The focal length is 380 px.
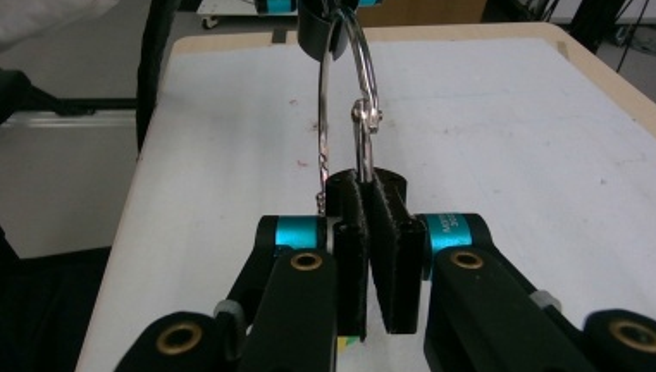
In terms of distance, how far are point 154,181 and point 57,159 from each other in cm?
119.3

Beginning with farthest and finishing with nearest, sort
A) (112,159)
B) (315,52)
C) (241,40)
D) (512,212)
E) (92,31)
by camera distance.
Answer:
(92,31) > (112,159) > (241,40) > (512,212) > (315,52)

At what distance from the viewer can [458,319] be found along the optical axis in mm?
60

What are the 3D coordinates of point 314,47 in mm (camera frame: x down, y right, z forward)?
(-56, -6, 150)

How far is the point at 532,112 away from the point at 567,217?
0.487 feet

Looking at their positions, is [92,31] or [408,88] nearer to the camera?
[408,88]

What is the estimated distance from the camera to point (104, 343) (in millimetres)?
224

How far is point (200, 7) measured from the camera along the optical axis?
6.141 ft

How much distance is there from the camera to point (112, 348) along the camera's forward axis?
0.728 feet

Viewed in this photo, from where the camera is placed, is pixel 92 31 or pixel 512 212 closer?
pixel 512 212

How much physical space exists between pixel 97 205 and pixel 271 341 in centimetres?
125.7

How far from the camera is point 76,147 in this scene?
1.279m

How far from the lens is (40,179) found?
1172 millimetres

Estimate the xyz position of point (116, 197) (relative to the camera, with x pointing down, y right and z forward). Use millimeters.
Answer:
(34, -647, 1132)

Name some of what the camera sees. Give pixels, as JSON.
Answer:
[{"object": "ring", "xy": [326, 102]}, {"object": "small clasp", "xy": [365, 116]}]

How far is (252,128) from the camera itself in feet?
1.223

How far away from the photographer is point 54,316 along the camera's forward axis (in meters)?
0.344

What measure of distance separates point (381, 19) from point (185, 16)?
100.8cm
